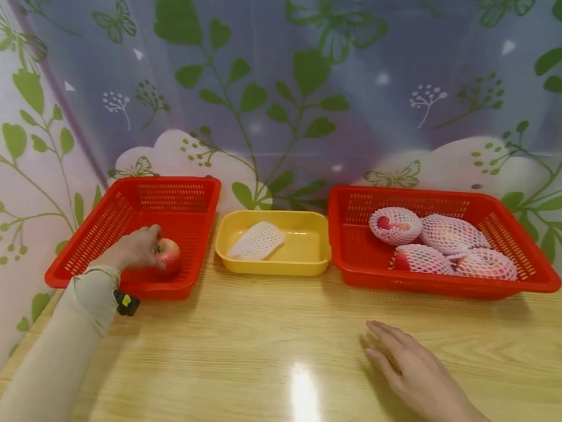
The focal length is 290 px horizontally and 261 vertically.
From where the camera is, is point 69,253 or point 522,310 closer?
point 69,253

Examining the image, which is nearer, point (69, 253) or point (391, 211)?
point (69, 253)

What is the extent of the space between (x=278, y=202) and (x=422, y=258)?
13.47 inches

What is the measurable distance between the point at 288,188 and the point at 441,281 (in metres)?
0.370

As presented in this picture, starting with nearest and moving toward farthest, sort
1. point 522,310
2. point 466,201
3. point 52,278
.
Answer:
point 52,278
point 522,310
point 466,201

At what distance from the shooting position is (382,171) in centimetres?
66.9

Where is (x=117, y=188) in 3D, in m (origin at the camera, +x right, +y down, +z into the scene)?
(-0.397, -0.060, 0.682)

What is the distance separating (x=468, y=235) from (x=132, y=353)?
0.660 m

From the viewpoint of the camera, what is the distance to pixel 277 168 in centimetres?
66.6

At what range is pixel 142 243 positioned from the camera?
1.581ft

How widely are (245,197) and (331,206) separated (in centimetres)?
22.9

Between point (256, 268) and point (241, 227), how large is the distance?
118 millimetres

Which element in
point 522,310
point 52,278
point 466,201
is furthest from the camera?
point 466,201

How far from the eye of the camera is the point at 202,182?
2.277 ft

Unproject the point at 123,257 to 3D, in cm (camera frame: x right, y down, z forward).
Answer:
(-24.7, 8.0, 44.0)

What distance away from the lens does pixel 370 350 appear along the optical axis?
1.461 ft

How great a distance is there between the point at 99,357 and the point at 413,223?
640 millimetres

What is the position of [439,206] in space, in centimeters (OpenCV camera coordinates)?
(35.1, -1.1, 69.8)

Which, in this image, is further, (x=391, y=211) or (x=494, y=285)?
(x=391, y=211)

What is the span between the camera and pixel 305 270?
0.610 metres

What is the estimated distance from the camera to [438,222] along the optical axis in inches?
25.29

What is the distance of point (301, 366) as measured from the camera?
1.550 ft

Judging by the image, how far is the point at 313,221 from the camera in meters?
0.701
